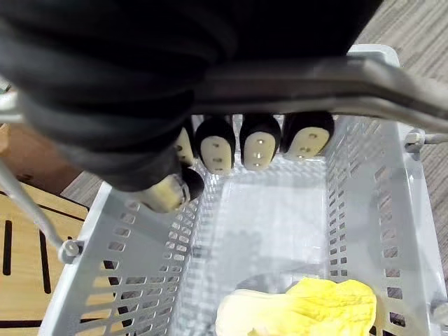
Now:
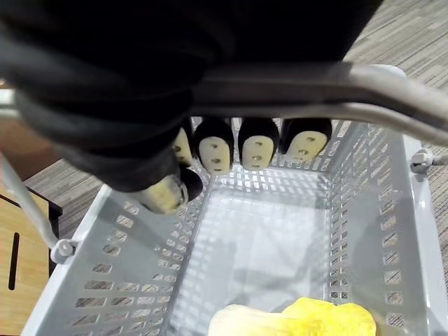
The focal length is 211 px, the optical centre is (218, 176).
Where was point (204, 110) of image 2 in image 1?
on the gripper
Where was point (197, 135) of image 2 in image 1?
on the gripper
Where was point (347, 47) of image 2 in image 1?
on the gripper
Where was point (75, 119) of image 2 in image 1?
on the gripper
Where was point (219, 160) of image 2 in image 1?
on the gripper
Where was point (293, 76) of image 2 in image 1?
on the gripper
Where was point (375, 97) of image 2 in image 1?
on the gripper
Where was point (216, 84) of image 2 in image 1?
on the gripper
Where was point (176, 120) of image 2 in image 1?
on the gripper
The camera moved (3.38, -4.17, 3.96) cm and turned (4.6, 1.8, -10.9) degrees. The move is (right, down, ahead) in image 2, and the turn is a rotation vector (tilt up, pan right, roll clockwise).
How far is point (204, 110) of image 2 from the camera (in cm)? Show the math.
In image 1: it moves with the camera, so can't triangulate
Depth by eye: about 7.7 cm
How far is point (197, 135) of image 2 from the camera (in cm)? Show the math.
In image 1: it moves with the camera, so can't triangulate
Depth by eye: about 8.7 cm
